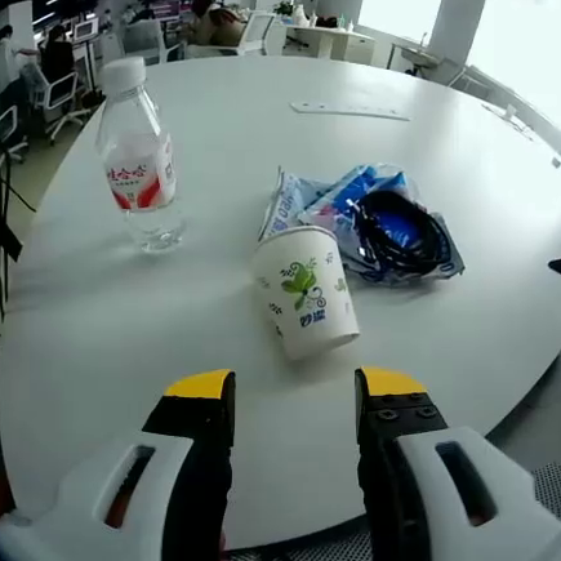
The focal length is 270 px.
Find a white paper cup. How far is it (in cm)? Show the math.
Location: (297, 265)
Edges: (287, 231), (319, 352)
Size in the image = √((319 − 287)² + (352 − 231)²) = 125 px
Real size ≈ 8.4 cm
Depth = focal length × real size / size in the image = 270 × 8.4 / 125 = 18.1 cm
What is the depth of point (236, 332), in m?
0.202
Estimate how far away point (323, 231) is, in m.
0.199
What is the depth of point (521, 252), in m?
0.319
